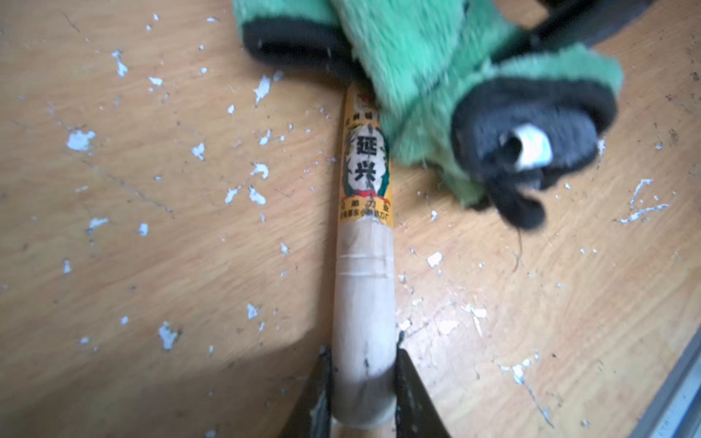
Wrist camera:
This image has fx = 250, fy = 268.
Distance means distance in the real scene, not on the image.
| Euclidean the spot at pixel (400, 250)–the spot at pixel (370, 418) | 61 mm |
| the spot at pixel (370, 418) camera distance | 79 mm |
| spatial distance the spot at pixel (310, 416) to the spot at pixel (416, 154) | 92 mm |
